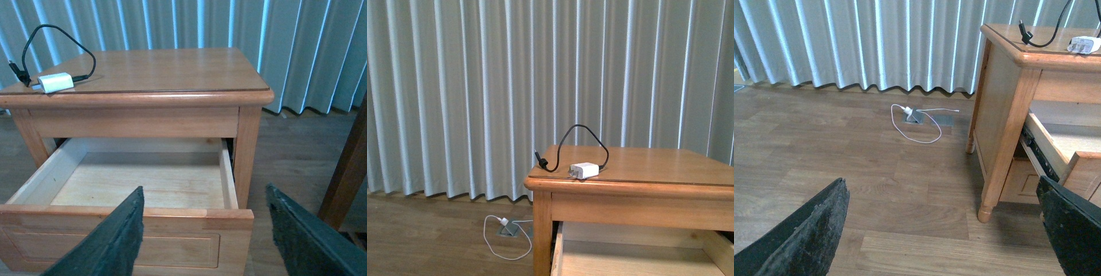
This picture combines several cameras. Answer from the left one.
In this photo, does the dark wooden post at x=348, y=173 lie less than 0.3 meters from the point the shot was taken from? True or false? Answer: false
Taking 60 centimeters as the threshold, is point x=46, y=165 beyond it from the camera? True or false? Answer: false
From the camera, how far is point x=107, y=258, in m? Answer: Approximately 0.064 meters.
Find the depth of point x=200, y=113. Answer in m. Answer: Somewhere near 0.389 meters.
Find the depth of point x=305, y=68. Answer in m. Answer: Depth: 1.306 meters.
